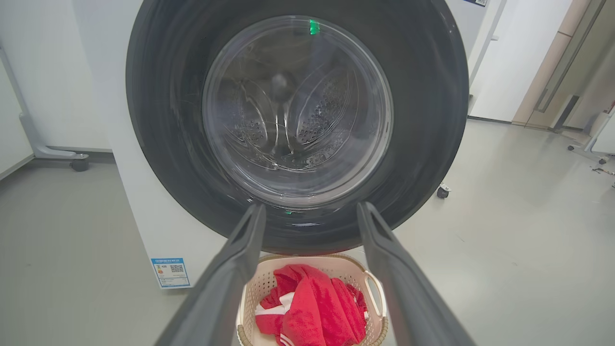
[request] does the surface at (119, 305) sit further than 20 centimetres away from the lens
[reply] Yep.
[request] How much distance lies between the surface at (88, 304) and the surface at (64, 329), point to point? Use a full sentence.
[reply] Taking depth into account, the surface at (88, 304) and the surface at (64, 329) are 5.5 centimetres apart.
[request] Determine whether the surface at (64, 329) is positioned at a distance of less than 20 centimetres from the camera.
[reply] Nope.
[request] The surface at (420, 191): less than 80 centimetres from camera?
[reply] Yep.
